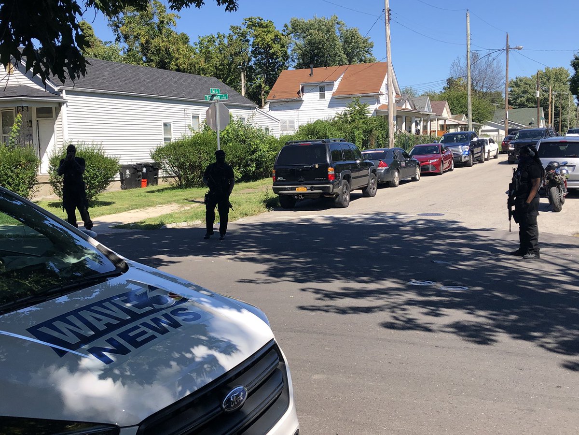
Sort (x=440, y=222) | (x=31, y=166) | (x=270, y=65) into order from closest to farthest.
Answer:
(x=440, y=222) → (x=31, y=166) → (x=270, y=65)

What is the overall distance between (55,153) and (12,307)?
1892cm

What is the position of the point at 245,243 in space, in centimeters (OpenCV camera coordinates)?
(-91, 53, 1170)

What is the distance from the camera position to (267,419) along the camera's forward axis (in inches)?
108

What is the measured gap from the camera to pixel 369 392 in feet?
14.6

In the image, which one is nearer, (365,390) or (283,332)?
(365,390)

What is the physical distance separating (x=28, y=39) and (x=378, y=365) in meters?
4.63

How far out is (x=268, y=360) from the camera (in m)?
2.93

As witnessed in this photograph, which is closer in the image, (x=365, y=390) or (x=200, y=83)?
(x=365, y=390)

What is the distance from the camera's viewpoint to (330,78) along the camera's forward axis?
5053 cm

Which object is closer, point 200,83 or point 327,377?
point 327,377

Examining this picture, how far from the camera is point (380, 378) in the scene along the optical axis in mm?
4703

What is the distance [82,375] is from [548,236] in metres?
11.5

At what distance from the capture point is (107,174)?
1791cm

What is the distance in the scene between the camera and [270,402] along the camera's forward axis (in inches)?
111

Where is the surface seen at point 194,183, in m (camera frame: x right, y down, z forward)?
(-3.85, -1.38, 23.09)

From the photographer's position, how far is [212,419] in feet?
8.00

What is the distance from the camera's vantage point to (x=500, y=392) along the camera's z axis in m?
4.43

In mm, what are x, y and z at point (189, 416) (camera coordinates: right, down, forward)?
(-416, 828, 2367)

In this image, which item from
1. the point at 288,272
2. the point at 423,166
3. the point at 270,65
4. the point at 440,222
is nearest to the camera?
the point at 288,272

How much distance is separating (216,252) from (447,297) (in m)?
4.82

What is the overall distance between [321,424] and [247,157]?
2113 centimetres

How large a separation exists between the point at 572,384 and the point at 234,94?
105 ft
